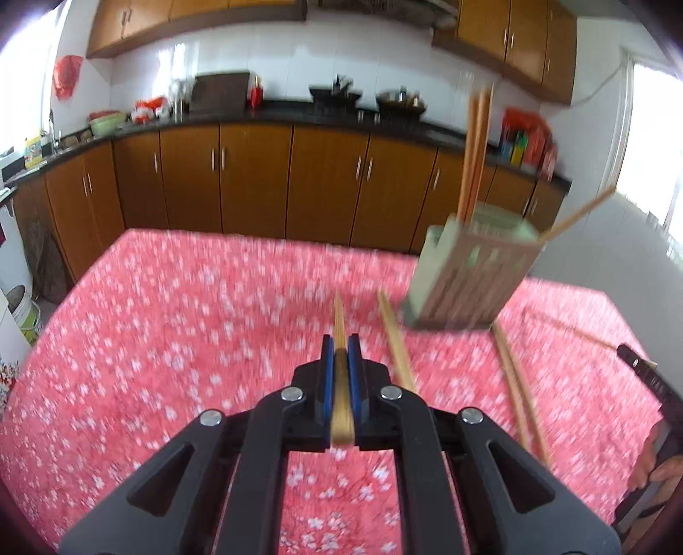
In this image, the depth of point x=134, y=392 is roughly 16.8 centimeters.
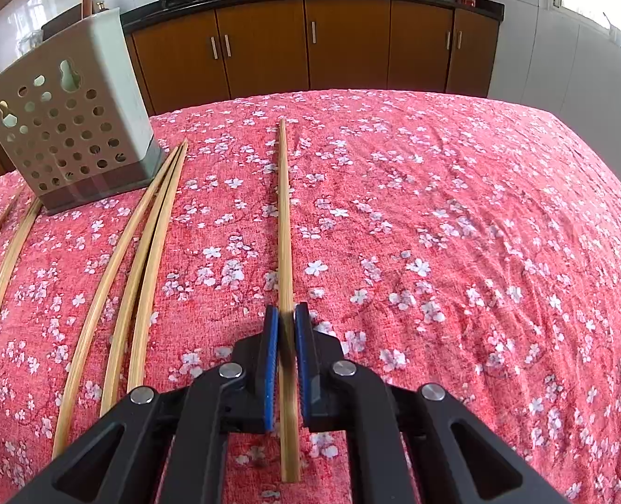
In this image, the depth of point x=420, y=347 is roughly 11.9 centimeters.
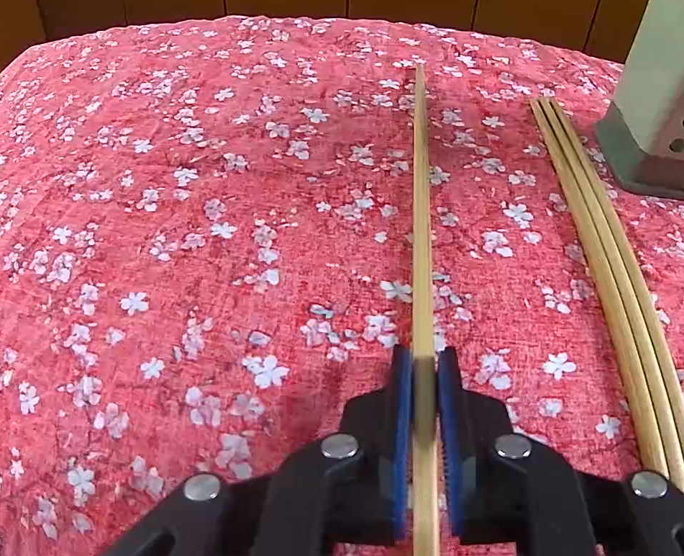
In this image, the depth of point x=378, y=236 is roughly 16.0 centimeters.
